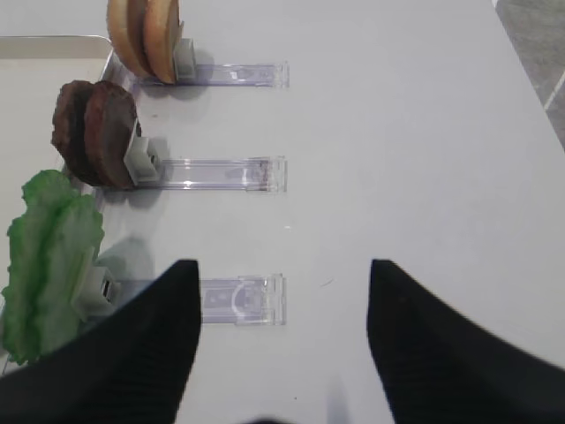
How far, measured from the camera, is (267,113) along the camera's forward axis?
1.524 feet

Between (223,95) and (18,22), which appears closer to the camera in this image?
(223,95)

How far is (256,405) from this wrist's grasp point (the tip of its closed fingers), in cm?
21.1

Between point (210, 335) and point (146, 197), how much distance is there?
148 millimetres

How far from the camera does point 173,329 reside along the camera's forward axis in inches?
3.76

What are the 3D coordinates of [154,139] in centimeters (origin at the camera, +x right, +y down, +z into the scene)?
(-13.4, -6.1, 44.3)

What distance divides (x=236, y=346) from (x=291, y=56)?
350 mm

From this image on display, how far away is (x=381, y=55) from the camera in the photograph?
0.522 m

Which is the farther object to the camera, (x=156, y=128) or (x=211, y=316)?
(x=156, y=128)

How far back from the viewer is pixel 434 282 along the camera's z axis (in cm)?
34.8

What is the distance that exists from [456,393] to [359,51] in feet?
1.675

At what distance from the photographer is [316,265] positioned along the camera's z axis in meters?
0.358

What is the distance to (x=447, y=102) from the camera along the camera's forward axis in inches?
18.57

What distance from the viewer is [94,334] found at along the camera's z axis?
80mm

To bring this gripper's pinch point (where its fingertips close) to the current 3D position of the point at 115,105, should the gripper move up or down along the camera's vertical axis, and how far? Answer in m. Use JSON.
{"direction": "up", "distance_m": 0.102}

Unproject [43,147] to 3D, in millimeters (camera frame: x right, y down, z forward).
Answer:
(-244, -52, 439)

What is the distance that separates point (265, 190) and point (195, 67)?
0.189 m

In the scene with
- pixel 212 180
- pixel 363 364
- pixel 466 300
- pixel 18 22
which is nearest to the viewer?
pixel 363 364

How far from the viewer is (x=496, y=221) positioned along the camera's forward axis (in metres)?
0.381

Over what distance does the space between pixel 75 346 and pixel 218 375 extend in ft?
0.836

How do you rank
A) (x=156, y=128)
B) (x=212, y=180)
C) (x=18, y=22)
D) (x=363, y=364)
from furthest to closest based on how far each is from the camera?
(x=18, y=22)
(x=156, y=128)
(x=212, y=180)
(x=363, y=364)

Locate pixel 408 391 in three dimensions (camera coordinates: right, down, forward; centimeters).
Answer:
(2.5, 4.0, 9.0)

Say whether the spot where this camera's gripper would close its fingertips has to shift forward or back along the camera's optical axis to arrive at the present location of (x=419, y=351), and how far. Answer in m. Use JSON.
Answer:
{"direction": "back", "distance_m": 0.040}

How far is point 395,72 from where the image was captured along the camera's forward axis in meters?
0.502

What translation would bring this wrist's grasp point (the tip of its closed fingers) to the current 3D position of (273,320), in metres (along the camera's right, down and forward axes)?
(-0.009, 0.068, 0.208)

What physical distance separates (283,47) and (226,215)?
0.832 feet

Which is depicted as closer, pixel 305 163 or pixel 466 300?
pixel 466 300
